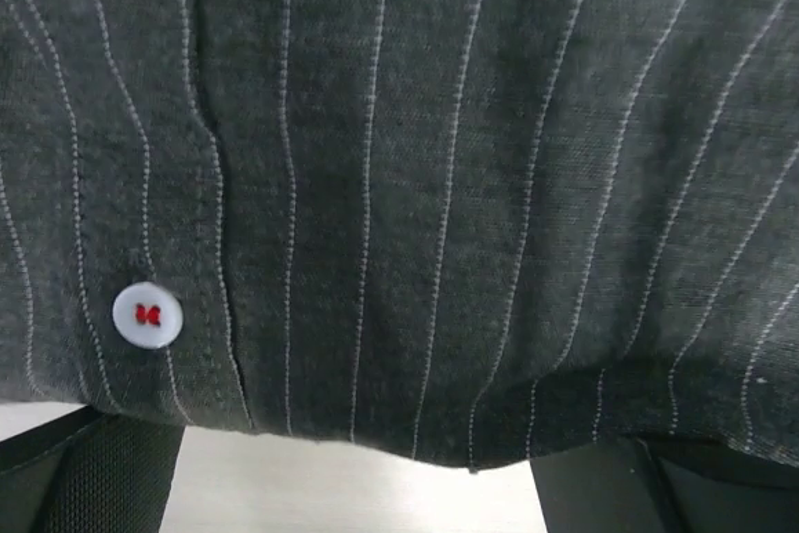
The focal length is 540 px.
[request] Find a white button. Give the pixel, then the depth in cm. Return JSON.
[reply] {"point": [149, 315], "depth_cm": 9.6}
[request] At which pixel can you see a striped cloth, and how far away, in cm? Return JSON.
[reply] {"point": [453, 178], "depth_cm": 8.6}
